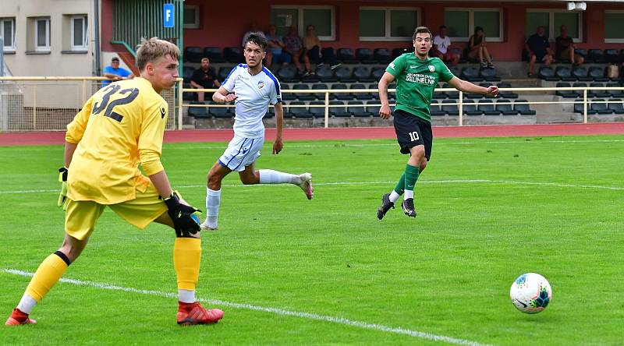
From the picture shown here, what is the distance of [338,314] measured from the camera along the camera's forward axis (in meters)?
7.26

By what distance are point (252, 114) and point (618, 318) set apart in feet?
18.4

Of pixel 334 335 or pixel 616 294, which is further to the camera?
pixel 616 294

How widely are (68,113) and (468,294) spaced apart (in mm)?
21163

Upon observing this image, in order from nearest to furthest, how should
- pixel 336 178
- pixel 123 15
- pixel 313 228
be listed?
1. pixel 313 228
2. pixel 336 178
3. pixel 123 15

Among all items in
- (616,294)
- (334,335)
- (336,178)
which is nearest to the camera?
(334,335)

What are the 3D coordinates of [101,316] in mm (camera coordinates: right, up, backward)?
(-1288, -881, -7281)

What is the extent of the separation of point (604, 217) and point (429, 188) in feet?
13.1

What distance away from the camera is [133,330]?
270 inches

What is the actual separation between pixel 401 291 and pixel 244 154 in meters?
4.03

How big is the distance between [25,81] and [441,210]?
17827mm

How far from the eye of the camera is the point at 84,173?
675cm

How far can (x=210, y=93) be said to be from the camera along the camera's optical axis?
106ft

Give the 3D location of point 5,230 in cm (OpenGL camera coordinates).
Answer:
(-299, -56, -1162)

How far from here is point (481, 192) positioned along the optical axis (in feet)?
50.1

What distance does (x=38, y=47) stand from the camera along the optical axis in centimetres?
3728

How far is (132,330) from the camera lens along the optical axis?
687 centimetres

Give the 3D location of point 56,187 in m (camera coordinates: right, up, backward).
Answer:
(-3.56, -0.20, -16.55)

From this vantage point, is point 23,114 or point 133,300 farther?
point 23,114

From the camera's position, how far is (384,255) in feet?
31.9

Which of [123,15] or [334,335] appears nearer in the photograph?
[334,335]

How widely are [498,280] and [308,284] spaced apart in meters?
1.36

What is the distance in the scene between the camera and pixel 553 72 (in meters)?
39.4
